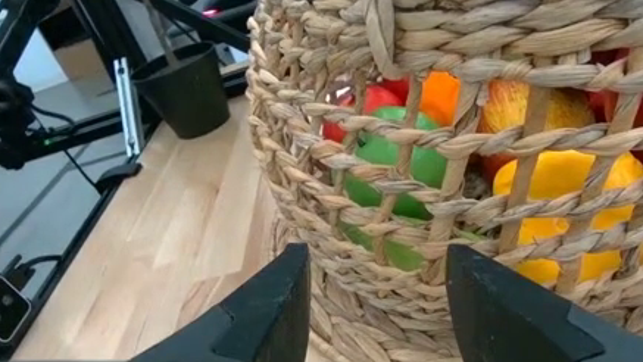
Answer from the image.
Say the depth of the spot at pixel (539, 296).
A) 8 cm
B) 4 cm
A
Say the depth of the spot at pixel (167, 327).
A) 37 cm
B) 144 cm
C) 73 cm
D) 286 cm
A
Say the depth of the spot at pixel (523, 239).
A) 33 cm
B) 63 cm
C) 17 cm
D) 122 cm
C
Say the depth of the spot at pixel (630, 93).
A) 13 cm
B) 106 cm
C) 26 cm
D) 52 cm
A
